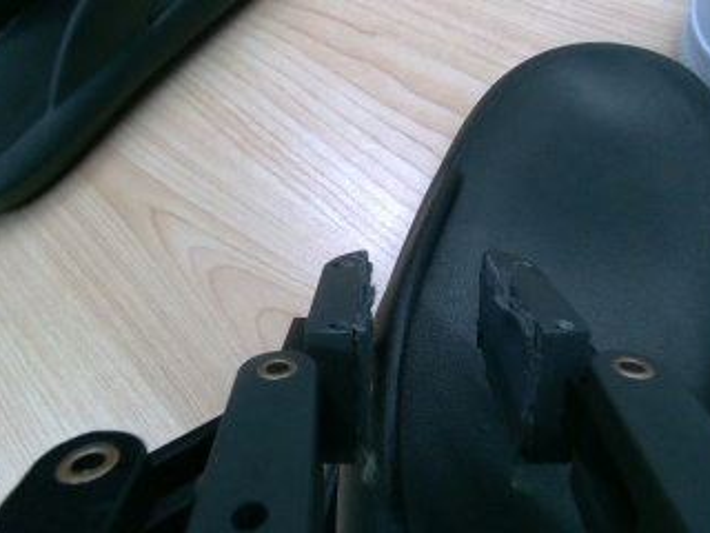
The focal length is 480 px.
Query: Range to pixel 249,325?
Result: 18.0 centimetres
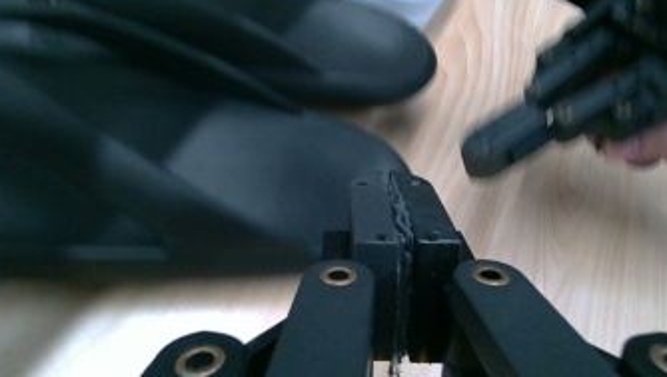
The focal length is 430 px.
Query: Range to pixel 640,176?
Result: 33.3 centimetres
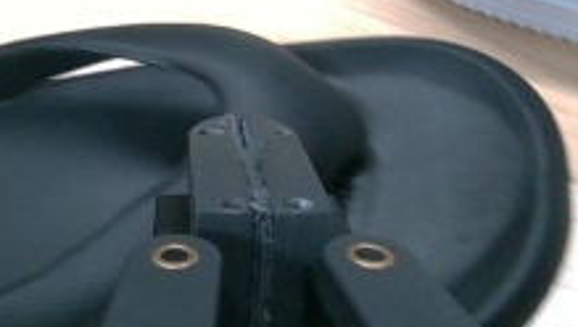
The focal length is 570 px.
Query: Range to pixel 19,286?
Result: 16.4 centimetres
